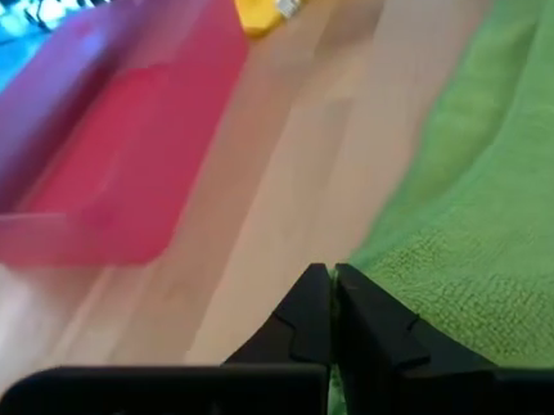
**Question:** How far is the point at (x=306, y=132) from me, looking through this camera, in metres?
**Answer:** 0.291 metres

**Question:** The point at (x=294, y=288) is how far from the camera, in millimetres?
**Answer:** 89 millimetres

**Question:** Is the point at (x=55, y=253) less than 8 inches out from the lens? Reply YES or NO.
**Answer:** NO

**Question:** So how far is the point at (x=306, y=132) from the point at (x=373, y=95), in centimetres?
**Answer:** 5.4 centimetres

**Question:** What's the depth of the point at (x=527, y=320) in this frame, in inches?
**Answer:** 6.2 inches

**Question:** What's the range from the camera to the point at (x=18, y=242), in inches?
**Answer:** 10.4 inches

